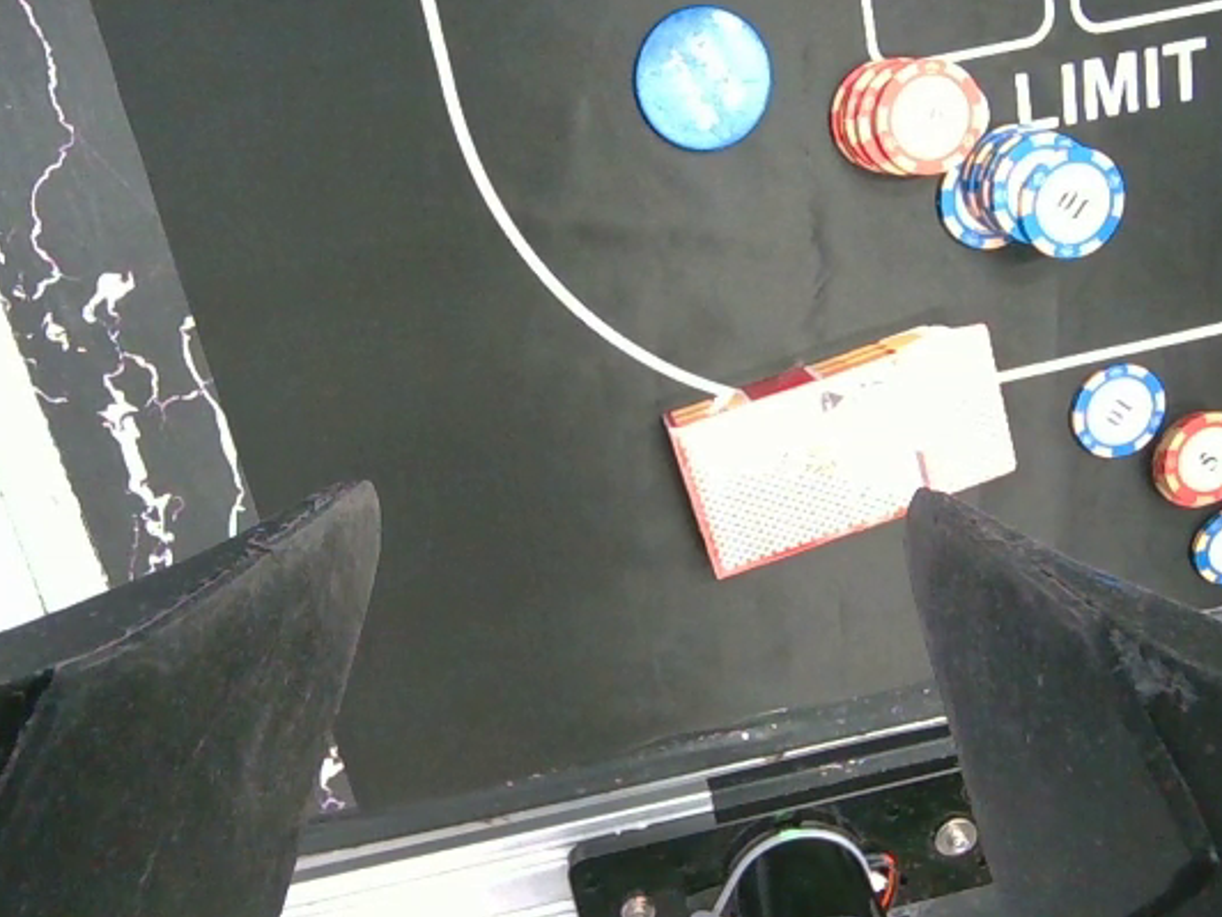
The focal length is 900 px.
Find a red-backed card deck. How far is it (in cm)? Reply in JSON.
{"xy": [841, 451], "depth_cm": 34.3}
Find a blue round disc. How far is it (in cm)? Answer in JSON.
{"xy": [704, 76], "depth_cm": 31.9}
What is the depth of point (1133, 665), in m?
0.081
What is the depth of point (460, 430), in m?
0.346
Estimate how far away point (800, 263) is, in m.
0.344
